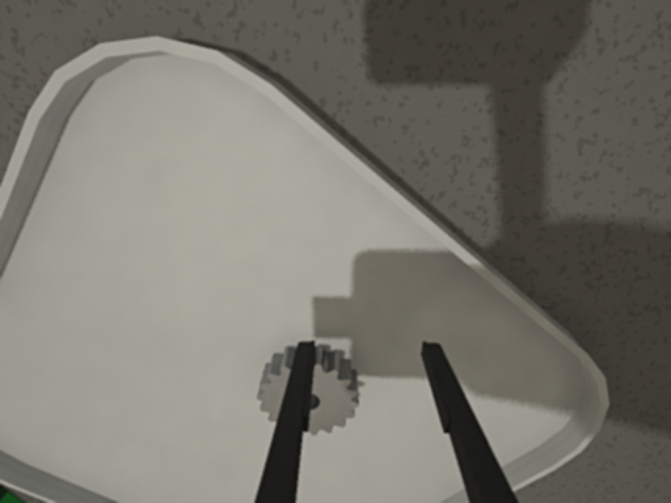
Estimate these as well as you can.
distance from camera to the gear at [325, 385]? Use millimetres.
About 147 mm.
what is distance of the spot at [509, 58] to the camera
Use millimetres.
105 mm.
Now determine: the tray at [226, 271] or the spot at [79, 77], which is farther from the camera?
The tray at [226, 271], by depth.
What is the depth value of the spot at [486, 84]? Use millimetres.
Roughly 108 mm.
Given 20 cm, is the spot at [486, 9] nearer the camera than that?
yes
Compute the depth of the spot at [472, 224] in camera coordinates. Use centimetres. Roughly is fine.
Depth: 13 cm.
